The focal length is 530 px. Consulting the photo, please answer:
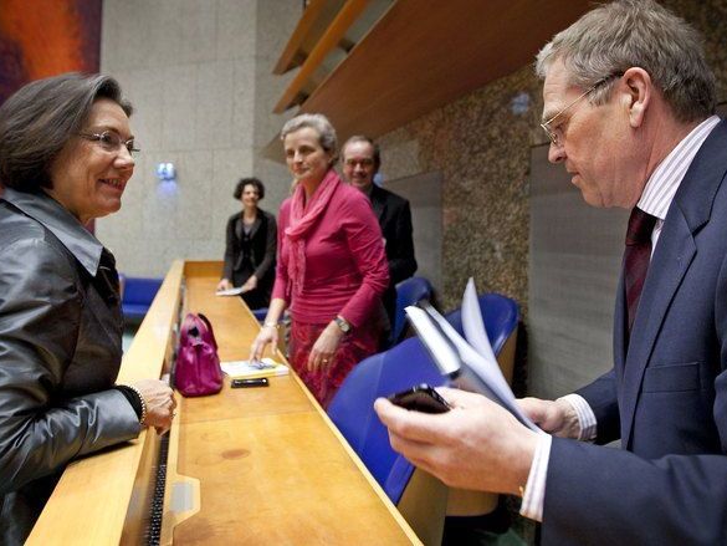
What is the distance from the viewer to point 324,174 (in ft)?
7.96

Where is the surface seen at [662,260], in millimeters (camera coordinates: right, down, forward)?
(480, -20, 840)

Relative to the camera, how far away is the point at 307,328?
2492 millimetres

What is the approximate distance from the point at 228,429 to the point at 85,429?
565mm

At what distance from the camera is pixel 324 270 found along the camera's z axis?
2.41 m

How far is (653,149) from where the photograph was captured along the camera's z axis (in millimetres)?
932

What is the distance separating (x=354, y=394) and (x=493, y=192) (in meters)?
1.67

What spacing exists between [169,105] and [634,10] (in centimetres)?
905

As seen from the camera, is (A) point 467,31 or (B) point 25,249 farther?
(A) point 467,31

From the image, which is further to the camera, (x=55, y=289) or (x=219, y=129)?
(x=219, y=129)

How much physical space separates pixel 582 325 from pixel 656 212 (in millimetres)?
1490

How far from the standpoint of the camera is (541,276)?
2.55 m

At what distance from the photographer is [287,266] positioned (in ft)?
8.87

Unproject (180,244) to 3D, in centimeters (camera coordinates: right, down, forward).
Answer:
(-307, -48, 884)

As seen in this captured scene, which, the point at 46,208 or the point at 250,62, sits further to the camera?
the point at 250,62

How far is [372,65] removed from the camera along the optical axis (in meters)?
2.69

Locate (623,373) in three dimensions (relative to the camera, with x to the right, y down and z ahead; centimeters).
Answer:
(47, 18, 94)

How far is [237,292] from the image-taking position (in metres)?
4.58

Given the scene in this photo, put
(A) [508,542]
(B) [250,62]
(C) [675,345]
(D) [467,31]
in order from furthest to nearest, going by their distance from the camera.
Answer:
(B) [250,62]
(A) [508,542]
(D) [467,31]
(C) [675,345]

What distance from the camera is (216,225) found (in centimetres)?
871

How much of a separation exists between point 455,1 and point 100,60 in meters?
8.98

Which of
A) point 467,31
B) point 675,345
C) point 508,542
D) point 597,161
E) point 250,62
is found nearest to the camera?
point 675,345

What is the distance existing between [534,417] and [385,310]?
1532mm
